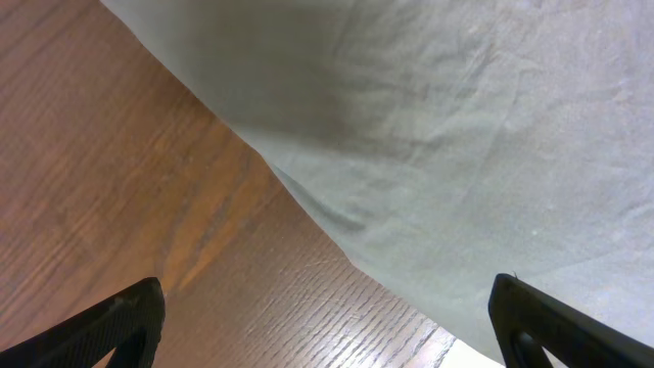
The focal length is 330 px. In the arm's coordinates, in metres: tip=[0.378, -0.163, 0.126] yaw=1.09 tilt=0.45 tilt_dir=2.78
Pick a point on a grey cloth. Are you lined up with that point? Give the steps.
Grey cloth: at (444, 118)
Where the gripper would land: (334, 243)
Error right in the picture: about 0.061 m
Error up in the picture: about 0.074 m
Picture right, in the arm's axes = (cos(yaw), sin(yaw)) = (cos(1.09), sin(1.09)) = (0.462, 0.887)
Picture up, in the arm's axes = (-sin(yaw), cos(yaw)) = (-0.887, 0.462)
Move = error right * picture right + error up * picture up = 0.061 * (0.462, 0.887) + 0.074 * (-0.887, 0.462) = (-0.037, 0.088) m
Goal = tip + move = (0.378, -0.163) + (-0.037, 0.088) = (0.341, -0.075) m
Distance to move = sqrt((-0.037)^2 + 0.088^2) = 0.095 m
Lined up (within 0.02 m)? 0.095 >= 0.02, so no
